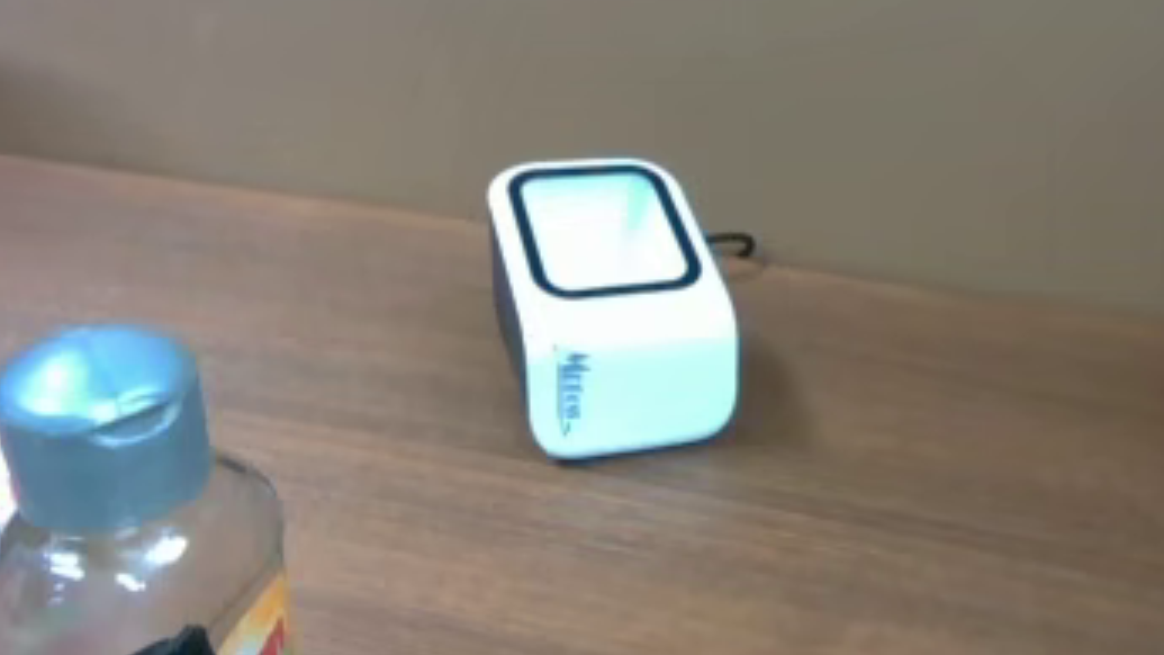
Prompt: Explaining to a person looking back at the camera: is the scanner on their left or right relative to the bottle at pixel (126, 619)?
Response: left

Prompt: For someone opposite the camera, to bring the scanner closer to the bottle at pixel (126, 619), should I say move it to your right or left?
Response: right

